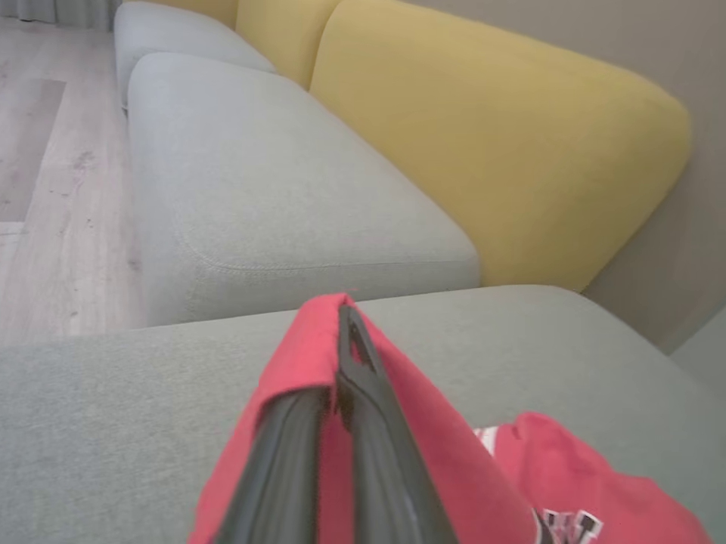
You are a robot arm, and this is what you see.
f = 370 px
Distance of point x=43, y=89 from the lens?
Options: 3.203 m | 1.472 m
1.472 m
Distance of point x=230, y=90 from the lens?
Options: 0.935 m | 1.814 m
0.935 m
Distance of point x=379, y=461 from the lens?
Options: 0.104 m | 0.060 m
0.060 m
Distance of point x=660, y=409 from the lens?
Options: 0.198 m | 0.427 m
0.427 m
